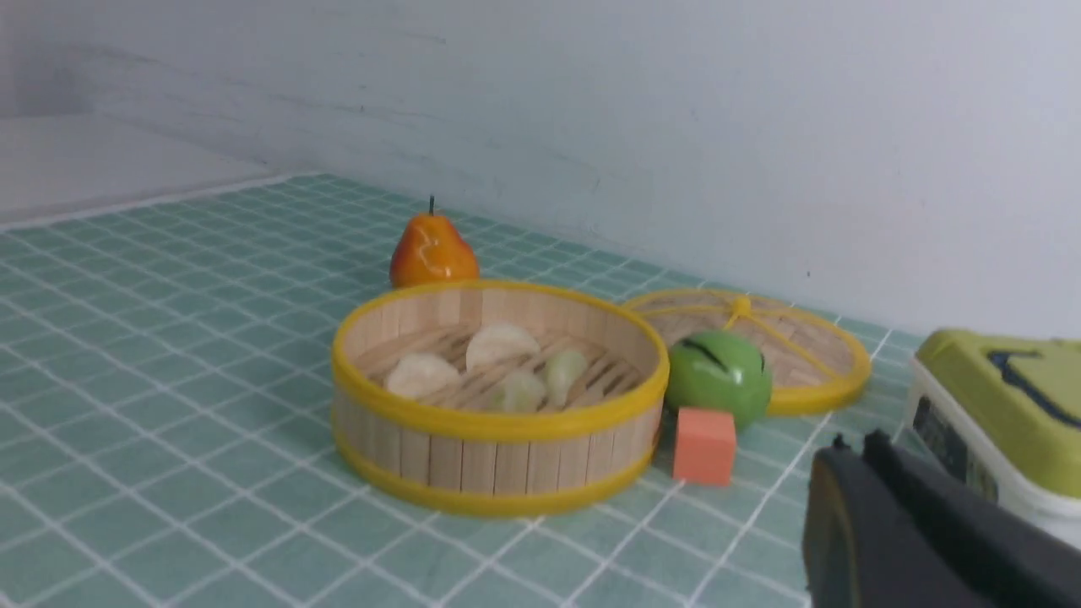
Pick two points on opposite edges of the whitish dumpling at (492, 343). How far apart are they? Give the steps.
True size ≈ 5.1 cm
Edges: (466, 351), (530, 334)
Apparent size = √((530 − 466)² + (351 − 334)²) = 66 px
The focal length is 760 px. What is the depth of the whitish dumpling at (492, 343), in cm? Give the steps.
Distance = focal length × true size / apparent size = 760 × 5.1 / 66 = 58.7 cm
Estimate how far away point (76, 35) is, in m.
1.203
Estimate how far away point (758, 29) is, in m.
0.710
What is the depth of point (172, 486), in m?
0.450
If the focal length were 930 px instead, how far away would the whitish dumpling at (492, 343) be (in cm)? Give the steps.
Distance = focal length × true size / apparent size = 930 × 5.1 / 66 = 71.9 cm
